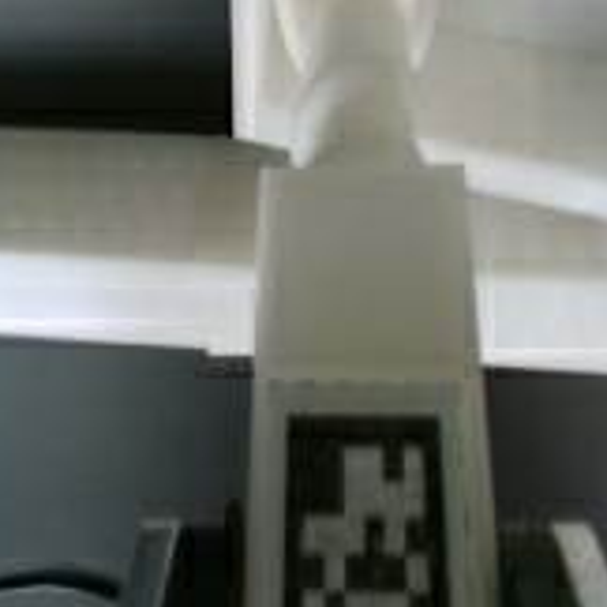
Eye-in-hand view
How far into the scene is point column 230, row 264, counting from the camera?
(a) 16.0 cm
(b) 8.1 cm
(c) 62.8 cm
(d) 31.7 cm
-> a
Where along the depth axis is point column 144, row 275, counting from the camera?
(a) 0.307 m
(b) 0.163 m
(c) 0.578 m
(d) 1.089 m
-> b
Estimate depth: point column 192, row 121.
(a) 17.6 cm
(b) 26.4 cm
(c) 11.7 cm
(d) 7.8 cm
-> a
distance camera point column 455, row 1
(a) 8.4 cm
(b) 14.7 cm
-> b
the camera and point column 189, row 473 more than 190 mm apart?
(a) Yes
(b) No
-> a
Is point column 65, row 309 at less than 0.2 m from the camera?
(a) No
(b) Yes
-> b
